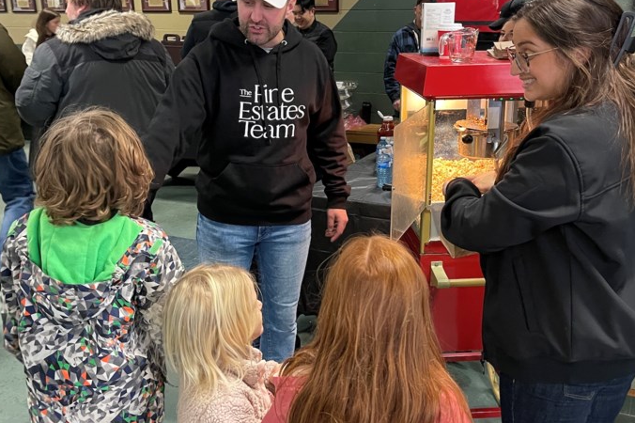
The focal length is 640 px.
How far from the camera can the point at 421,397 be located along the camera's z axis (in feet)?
3.83

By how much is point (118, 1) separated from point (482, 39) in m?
2.81

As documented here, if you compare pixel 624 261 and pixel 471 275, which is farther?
pixel 471 275

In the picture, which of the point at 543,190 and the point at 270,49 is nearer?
the point at 543,190

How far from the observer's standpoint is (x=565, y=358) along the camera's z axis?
1365 mm

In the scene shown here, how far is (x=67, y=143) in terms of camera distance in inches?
56.3

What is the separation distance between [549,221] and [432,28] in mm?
1114

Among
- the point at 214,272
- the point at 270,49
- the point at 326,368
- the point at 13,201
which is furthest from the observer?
the point at 13,201

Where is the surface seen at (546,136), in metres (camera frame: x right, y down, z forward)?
(0.44, -0.14, 1.25)

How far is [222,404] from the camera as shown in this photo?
4.57 feet

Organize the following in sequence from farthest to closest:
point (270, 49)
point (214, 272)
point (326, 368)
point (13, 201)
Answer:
point (13, 201) > point (270, 49) > point (214, 272) > point (326, 368)

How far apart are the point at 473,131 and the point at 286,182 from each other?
67 cm

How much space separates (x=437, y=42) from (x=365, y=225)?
102cm

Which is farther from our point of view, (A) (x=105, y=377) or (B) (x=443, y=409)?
(A) (x=105, y=377)

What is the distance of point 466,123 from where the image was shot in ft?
7.30

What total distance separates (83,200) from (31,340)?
1.20 feet

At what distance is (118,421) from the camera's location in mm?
1561

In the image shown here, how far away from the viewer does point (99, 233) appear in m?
1.45

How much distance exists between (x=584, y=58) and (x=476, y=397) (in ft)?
5.96

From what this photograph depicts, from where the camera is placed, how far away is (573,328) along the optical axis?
1.34 m

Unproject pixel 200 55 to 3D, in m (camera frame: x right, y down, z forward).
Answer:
(-0.38, -0.51, 2.08)

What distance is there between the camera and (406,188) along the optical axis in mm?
2327

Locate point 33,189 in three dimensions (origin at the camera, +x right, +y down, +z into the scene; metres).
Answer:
(-1.83, -0.14, 4.11)
